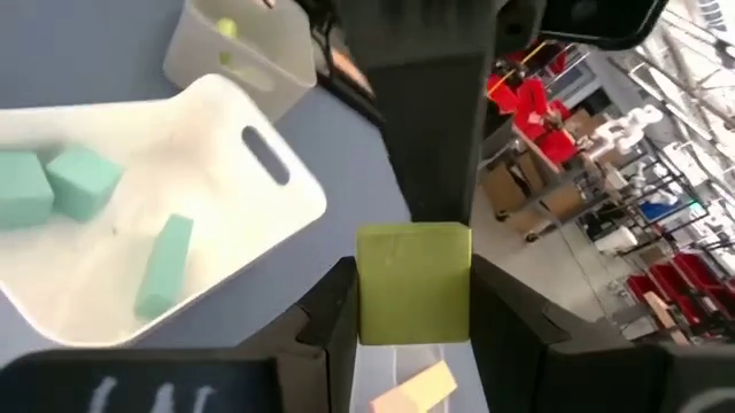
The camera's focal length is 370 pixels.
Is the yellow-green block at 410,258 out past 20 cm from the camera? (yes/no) no
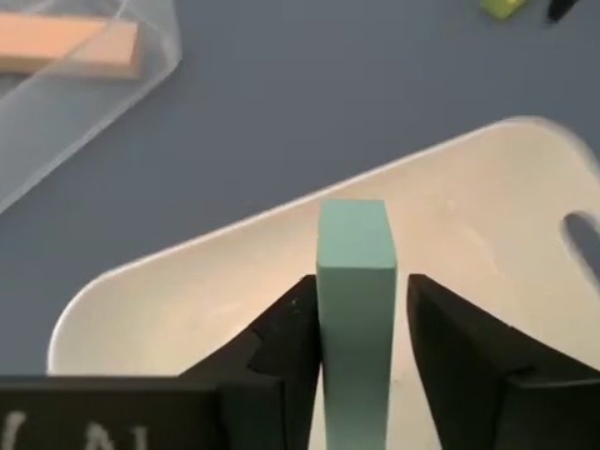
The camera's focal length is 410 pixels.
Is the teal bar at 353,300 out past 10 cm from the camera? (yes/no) no
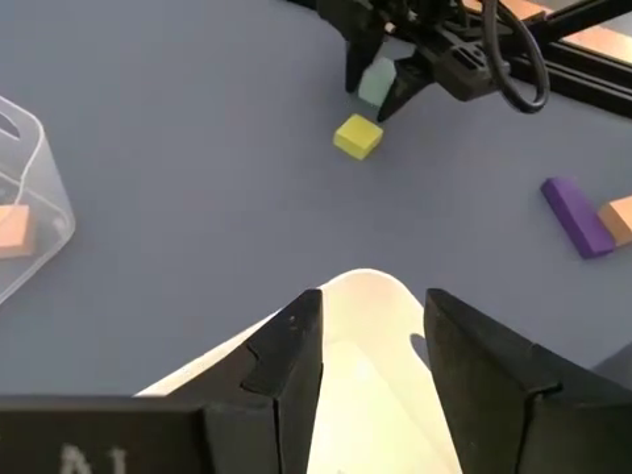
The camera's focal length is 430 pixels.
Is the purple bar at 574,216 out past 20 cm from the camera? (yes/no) yes
